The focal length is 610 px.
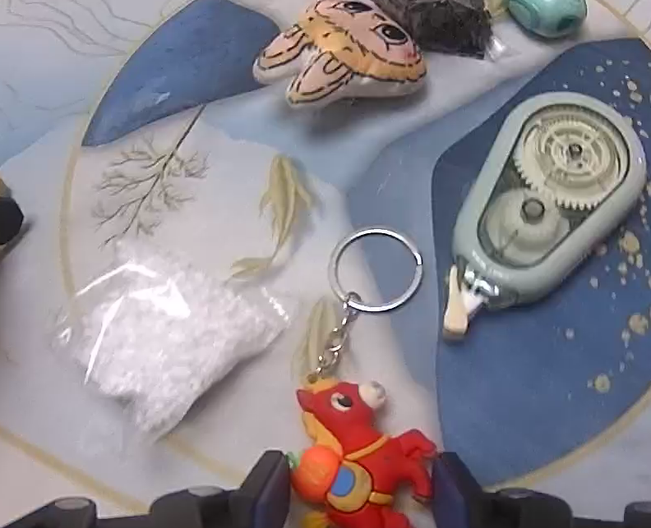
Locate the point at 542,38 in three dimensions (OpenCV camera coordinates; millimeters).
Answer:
(87, -95, 229)

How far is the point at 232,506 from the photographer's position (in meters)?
0.100

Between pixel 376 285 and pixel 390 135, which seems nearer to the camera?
pixel 376 285

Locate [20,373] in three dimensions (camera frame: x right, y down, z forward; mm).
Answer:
(-112, 37, 202)

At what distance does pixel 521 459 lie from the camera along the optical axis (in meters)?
0.168

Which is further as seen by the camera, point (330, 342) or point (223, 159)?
point (223, 159)

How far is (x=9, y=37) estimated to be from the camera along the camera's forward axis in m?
0.282

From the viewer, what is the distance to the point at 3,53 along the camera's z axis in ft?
0.908

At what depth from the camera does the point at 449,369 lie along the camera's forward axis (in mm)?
182

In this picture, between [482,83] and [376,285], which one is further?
[482,83]

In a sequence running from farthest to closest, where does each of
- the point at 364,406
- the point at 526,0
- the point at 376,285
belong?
the point at 526,0 > the point at 376,285 > the point at 364,406

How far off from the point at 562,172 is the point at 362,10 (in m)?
0.093

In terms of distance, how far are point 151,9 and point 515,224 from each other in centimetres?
20.0

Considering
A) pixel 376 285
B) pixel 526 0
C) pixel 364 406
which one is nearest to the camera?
pixel 364 406

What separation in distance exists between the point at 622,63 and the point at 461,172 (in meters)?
0.090

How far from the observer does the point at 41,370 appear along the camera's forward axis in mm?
202

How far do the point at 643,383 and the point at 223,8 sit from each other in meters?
0.230

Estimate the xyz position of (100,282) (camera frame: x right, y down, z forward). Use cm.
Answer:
(-6.8, 0.5, 17.6)

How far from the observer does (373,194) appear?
0.688 ft

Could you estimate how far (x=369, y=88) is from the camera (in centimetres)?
20.7

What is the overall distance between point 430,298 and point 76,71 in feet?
0.634

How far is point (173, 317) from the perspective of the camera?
176 millimetres

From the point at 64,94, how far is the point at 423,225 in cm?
17.3
